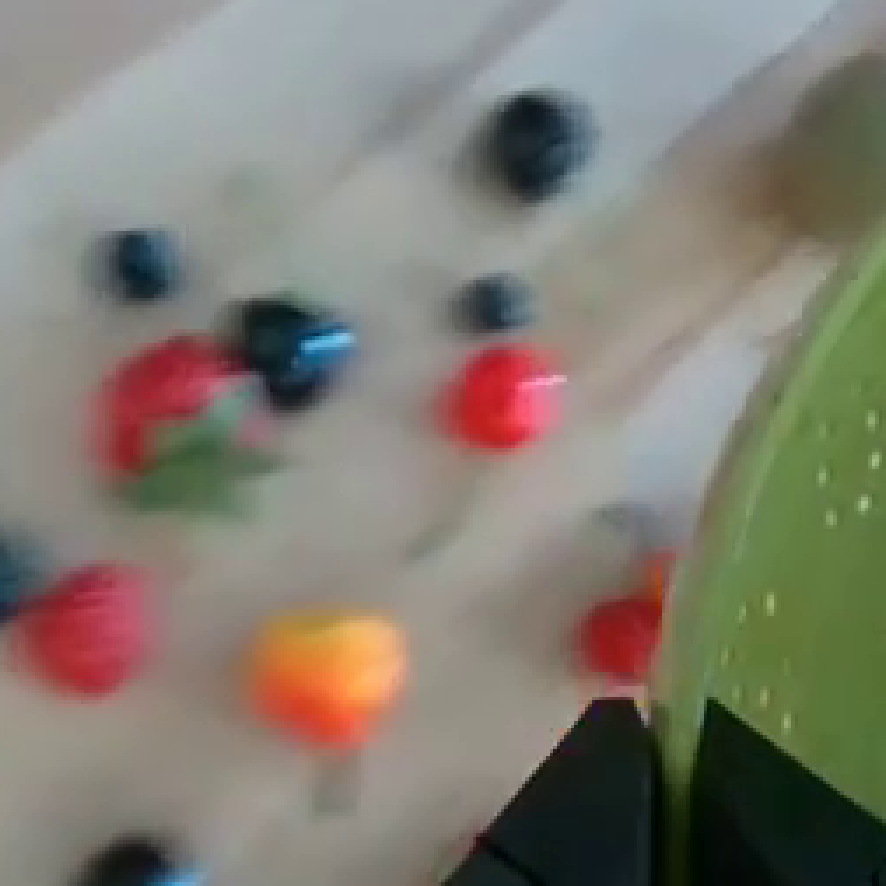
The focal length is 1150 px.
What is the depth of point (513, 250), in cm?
28.1
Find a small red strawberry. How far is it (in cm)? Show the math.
Pixel: (502, 397)
Opposite edges: (446, 397), (558, 397)
Span in pixels = 558 - 446 = 112 px
Physical span ≈ 2.6 cm
Depth = focal length · physical span / span in pixels = 1150 · 2.6 / 112 = 26.7 cm
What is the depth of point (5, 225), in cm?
23.5
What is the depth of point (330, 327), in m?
0.24
